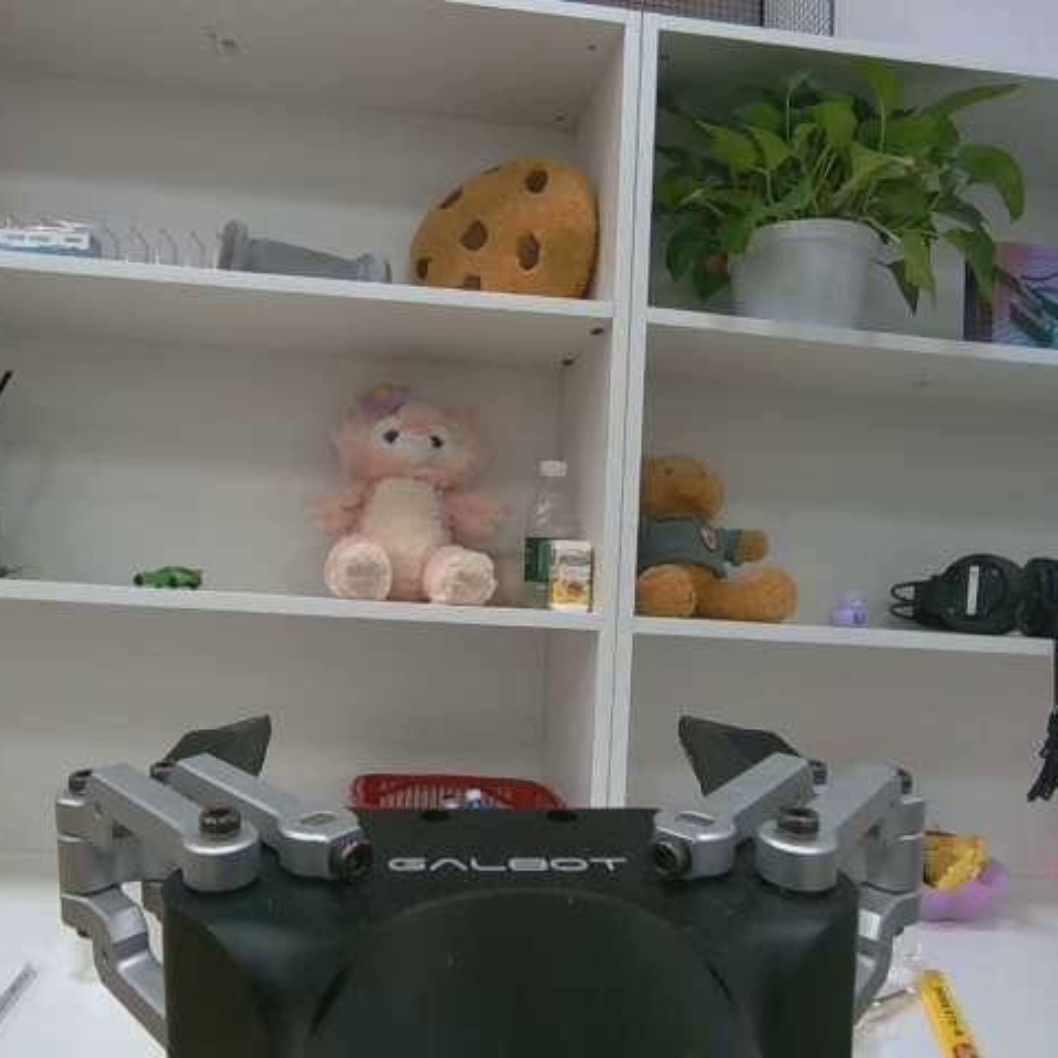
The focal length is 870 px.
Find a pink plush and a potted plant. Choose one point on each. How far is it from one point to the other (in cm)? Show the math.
Pink plush: pixel (408, 523), depth: about 102.1 cm
Potted plant: pixel (810, 181), depth: about 99.4 cm
Offset across the image: about 61.1 cm
Depth offset = 102.1 - 99.4 = 2.7 cm
Total distance = sqrt(offset across the image^2 + depth offset^2) = sqrt(61.1^2 + 2.7^2) = 61.2 cm
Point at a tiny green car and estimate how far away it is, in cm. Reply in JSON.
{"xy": [173, 574], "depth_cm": 97.0}
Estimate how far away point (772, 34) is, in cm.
99.4
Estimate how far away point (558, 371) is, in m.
1.188
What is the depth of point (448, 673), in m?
1.159
